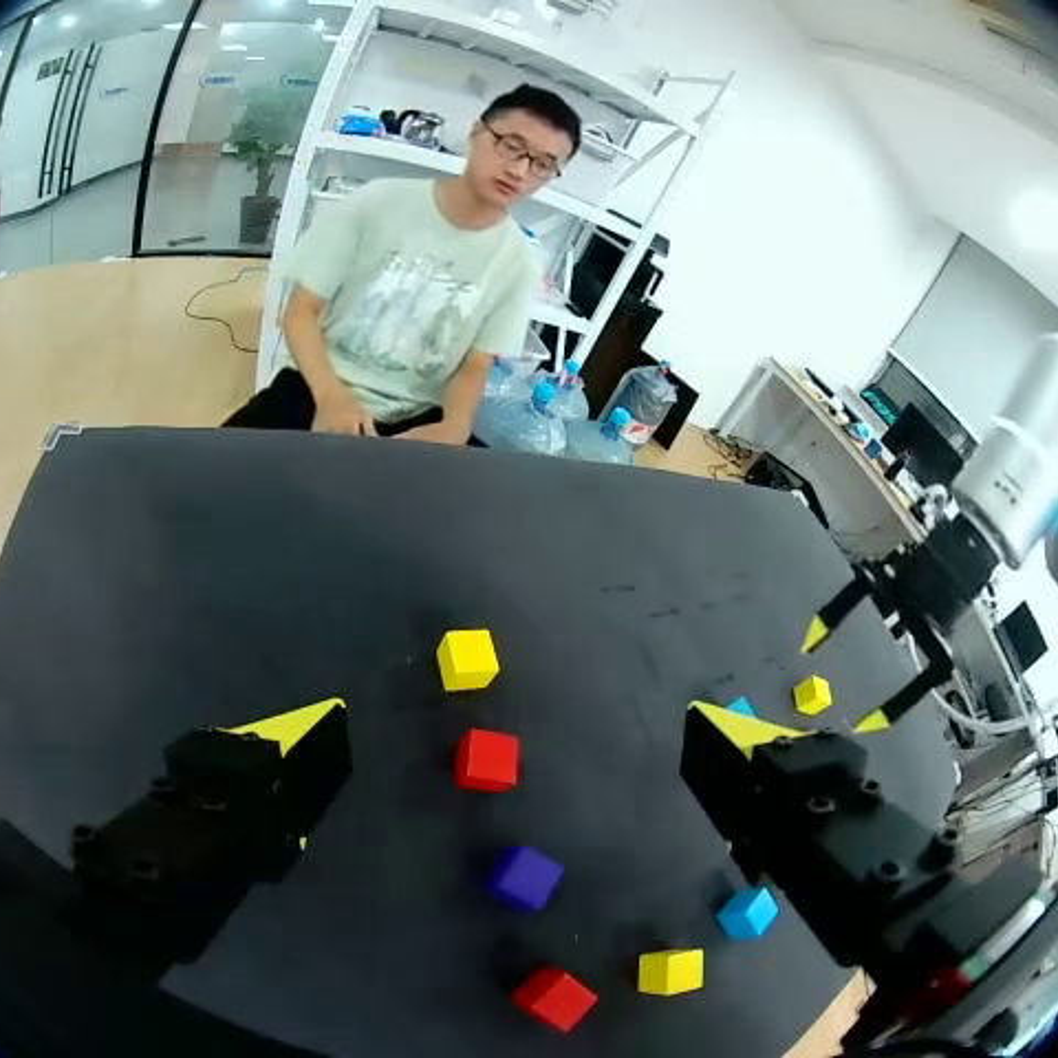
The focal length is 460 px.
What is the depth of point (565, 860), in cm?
24.1
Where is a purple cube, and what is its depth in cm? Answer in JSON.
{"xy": [525, 880], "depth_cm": 20.0}
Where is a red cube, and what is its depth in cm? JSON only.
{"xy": [486, 765], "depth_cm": 24.2}
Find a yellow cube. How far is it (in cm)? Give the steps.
Pixel: (466, 655)
Opposite edges: (440, 662), (497, 656)
Size in pixels = √((497 − 440)² + (662 − 656)²) = 57 px
Real size ≈ 3.7 cm
Distance = focal length × real size ÷ size in pixels = 460 × 3.7 ÷ 57 = 29.9 cm
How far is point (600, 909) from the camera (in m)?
0.22
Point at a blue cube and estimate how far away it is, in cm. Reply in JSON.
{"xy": [754, 904], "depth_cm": 22.0}
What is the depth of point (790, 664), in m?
0.46
